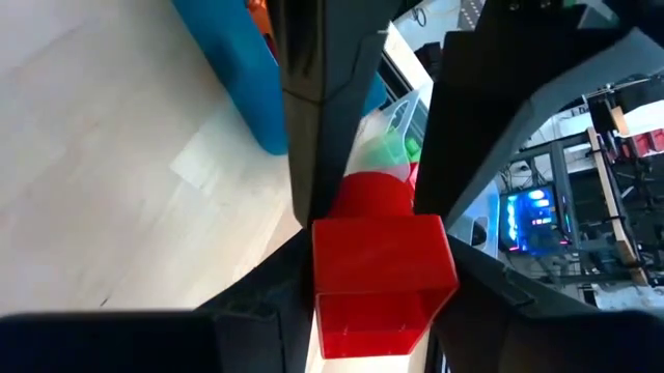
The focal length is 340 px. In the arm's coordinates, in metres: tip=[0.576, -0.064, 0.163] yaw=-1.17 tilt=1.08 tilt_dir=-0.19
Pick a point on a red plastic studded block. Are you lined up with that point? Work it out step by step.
Red plastic studded block: at (384, 264)
Spot straight below the gripper: (161, 295)
Offset right in the image ≈ -0.021 m, ignoring height (the point only appears right of the landing spot because of the viewpoint)
Offset up in the image ≈ -0.015 m, ignoring height (the point only appears above the landing spot because of the viewpoint)
Image right, in the arm's axes = (cos(yaw), sin(yaw)) = (cos(-1.17), sin(-1.17)) = (0.390, -0.921)
Image up, in the arm's axes = (-sin(yaw), cos(yaw)) = (0.921, 0.390)
Move = offset right × image right + offset up × image up = -0.021 × (0.390, -0.921) + (-0.015) × (0.921, 0.390) = (-0.022, 0.013) m
Goal = tip + move = (0.576, -0.064) + (-0.022, 0.013) = (0.554, -0.051) m
Length of the move = √((-0.022)² + 0.013²) = 0.026 m
Lined up (within 0.02 m)? 0.026 ≥ 0.02, so no
